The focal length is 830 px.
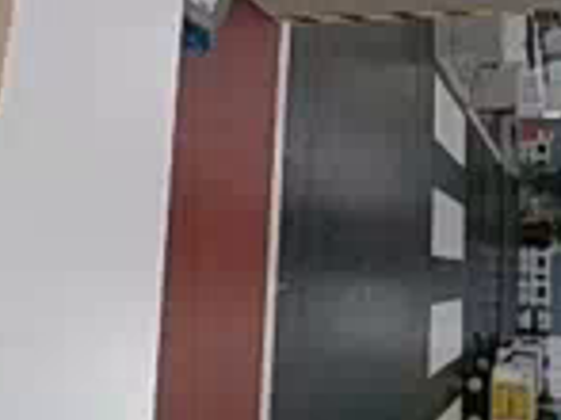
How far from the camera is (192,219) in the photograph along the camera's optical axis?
2.50 metres

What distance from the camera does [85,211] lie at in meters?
0.48

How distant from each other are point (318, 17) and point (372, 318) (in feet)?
7.15

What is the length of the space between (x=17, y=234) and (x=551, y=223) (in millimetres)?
13496

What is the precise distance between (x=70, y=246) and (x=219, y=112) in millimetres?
2208

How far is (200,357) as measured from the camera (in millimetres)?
2586

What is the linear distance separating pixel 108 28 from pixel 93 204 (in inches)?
4.17

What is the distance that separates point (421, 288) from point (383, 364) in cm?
136.8

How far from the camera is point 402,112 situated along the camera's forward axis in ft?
17.95

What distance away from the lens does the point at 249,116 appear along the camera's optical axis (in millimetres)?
2874

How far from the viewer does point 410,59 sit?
5.76 m

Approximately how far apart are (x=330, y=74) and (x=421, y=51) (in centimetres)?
256.0

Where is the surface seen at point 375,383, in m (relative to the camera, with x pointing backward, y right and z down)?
(-4.764, 0.538, 0.959)

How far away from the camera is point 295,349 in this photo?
3412 millimetres

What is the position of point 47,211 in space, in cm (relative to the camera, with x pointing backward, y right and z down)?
(-44.7, -12.3, 0.0)

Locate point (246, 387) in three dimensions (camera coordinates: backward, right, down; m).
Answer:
(-2.889, -0.113, 0.590)

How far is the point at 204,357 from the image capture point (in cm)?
260.4

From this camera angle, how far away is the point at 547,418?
9.79 metres
